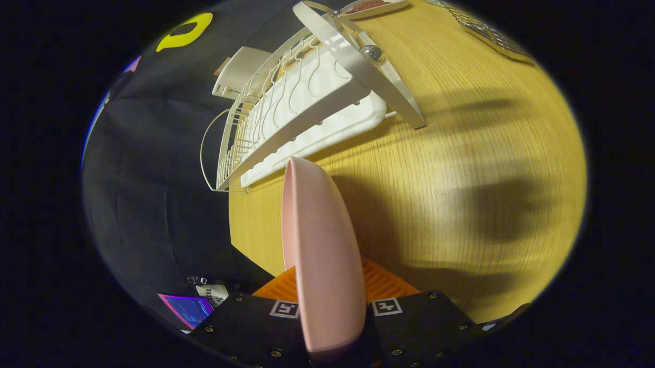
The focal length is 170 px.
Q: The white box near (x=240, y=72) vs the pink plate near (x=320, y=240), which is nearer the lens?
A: the pink plate
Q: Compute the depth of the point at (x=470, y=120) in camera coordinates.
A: about 8.5 cm
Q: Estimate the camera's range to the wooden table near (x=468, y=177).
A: about 8.6 cm
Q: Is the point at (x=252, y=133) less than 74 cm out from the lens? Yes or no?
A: yes
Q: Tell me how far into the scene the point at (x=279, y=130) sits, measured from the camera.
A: about 11.3 cm
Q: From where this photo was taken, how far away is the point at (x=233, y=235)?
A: about 46.9 cm
